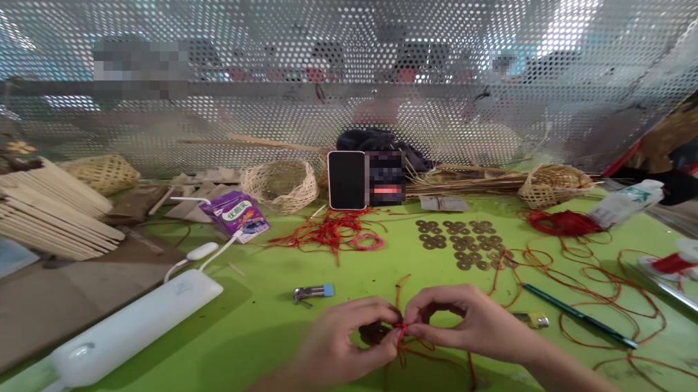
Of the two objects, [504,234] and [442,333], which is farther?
[504,234]

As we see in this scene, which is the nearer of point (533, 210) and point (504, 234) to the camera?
point (504, 234)

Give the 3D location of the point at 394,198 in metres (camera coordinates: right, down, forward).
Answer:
(0.102, 0.008, 0.473)

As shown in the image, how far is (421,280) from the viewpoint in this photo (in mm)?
310

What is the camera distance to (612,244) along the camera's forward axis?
0.330 metres

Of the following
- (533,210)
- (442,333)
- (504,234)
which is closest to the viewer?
(442,333)

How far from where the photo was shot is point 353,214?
0.470 m

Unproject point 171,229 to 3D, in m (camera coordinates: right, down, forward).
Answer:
(-0.352, 0.091, 0.491)

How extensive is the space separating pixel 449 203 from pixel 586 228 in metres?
0.254

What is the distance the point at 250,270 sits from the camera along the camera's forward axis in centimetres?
36.6

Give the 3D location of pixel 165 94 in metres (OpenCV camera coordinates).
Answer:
(-0.377, -0.279, 0.542)

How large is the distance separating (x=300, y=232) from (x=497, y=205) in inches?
17.27

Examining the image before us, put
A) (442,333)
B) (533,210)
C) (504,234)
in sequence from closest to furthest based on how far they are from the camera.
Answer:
(442,333), (504,234), (533,210)

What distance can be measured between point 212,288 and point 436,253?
345 millimetres

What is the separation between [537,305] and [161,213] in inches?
28.89

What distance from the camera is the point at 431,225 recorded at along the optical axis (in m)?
0.420

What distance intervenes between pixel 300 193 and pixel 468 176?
1.391 feet

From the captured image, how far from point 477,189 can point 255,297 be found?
52.2cm

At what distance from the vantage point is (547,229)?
378mm

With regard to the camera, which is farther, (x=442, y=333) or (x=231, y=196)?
(x=231, y=196)

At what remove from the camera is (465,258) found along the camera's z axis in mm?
338

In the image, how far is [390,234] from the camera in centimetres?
40.7

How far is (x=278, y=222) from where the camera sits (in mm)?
470
